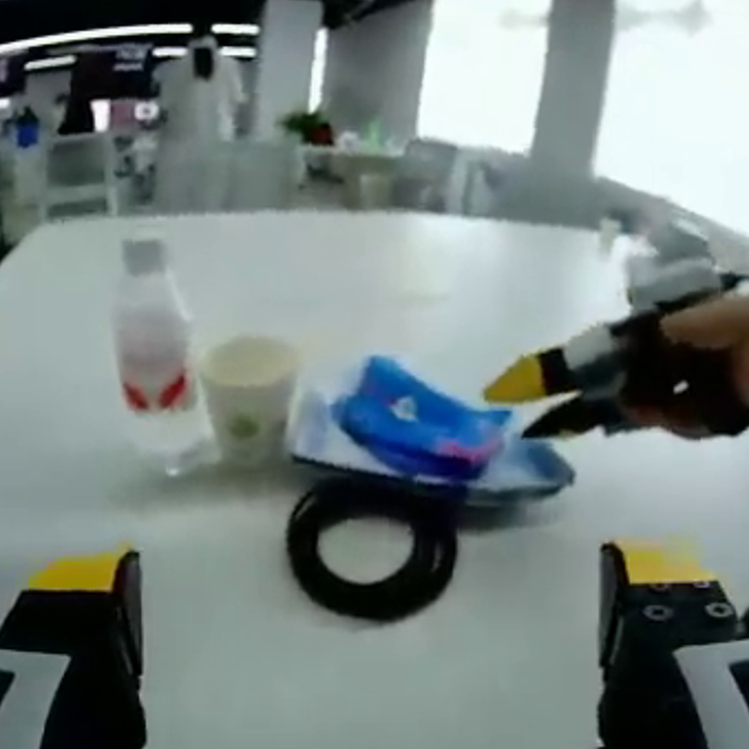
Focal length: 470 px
the paper cup @ <250, 372> grasp width = 59 millimetres
the paper cup @ <250, 372> maximum length = 95 millimetres
